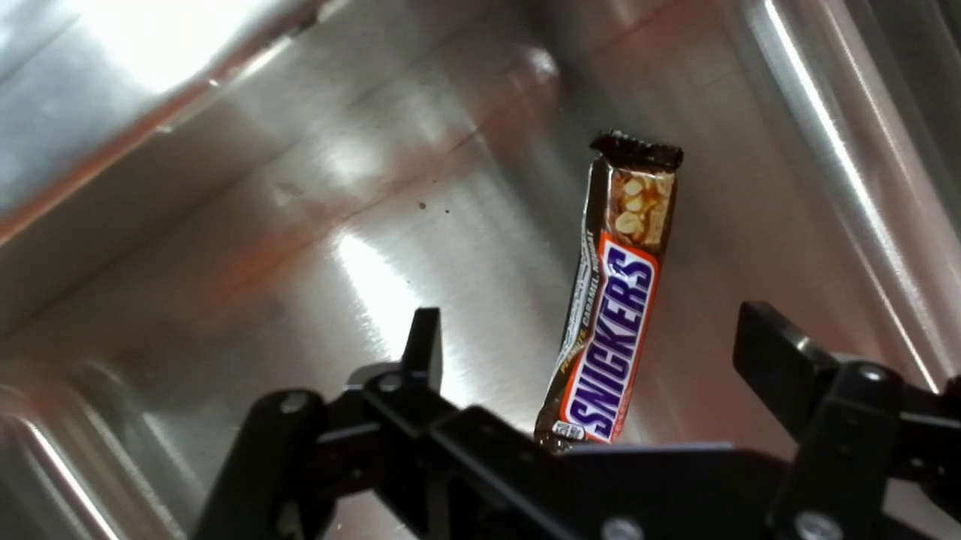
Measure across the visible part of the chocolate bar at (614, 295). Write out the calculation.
Physical size ≈ 3.3 cm
Edges: (572, 288), (653, 303)
Size in the image = √((653 - 572)² + (303 - 288)²) = 82 px
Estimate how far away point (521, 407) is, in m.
0.241
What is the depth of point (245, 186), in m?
0.228
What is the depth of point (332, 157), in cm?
22.3
